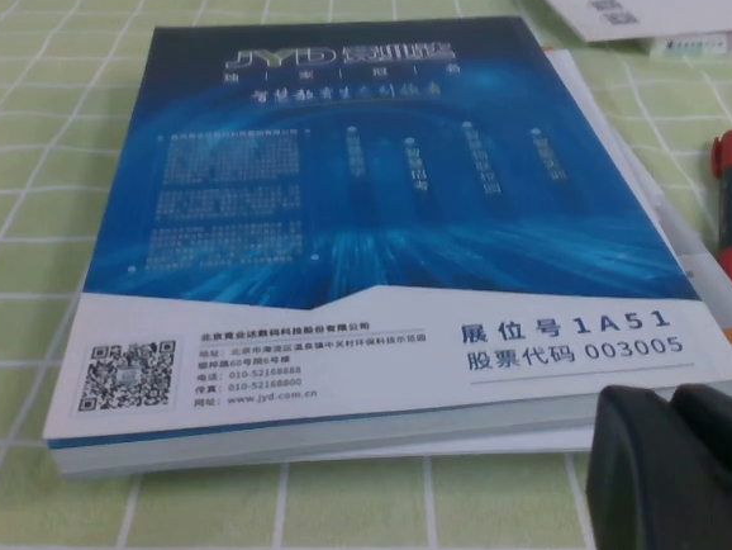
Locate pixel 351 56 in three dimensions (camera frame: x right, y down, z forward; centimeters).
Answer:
(-0.8, -11.7, 41.1)

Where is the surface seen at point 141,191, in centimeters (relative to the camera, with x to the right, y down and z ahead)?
(-9.2, -3.4, 31.6)

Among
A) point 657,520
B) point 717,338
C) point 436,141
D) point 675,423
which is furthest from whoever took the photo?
point 436,141

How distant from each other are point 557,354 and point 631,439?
15.5 cm

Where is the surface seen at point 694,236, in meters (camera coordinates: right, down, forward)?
(0.140, -0.016, 0.329)

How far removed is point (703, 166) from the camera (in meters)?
0.408

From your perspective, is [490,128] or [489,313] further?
[490,128]

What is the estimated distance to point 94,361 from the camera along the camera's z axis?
0.247 meters

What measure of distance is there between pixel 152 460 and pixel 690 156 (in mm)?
324

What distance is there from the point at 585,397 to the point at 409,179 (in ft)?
0.412

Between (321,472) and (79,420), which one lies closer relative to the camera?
(79,420)

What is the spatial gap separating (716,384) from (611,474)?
0.152 metres

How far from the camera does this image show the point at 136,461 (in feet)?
0.771

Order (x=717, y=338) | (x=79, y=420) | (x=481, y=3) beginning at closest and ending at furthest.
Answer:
(x=79, y=420), (x=717, y=338), (x=481, y=3)

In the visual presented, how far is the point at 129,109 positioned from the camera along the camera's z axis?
1.512ft

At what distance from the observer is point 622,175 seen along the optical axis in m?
0.322

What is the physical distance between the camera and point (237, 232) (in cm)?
29.5

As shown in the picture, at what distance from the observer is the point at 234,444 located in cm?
23.4

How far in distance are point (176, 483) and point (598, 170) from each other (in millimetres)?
210

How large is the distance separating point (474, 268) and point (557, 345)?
0.045 meters

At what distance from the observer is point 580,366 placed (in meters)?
0.243

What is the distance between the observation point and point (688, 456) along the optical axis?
0.088m
